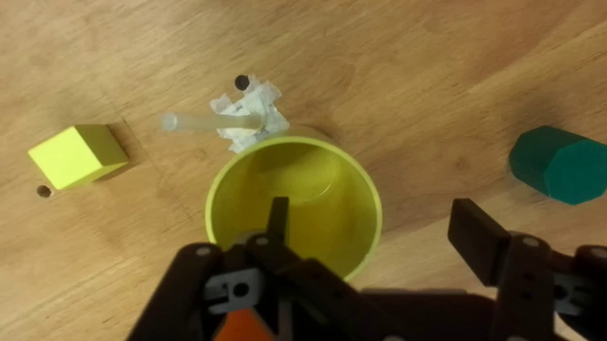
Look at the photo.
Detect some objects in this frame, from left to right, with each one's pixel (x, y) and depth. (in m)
yellow block: [78, 155]; 0.203 m
translucent plastic tube: [171, 121]; 0.128 m
yellow cup: [335, 217]; 0.208 m
green hexagonal block: [568, 167]; 0.191 m

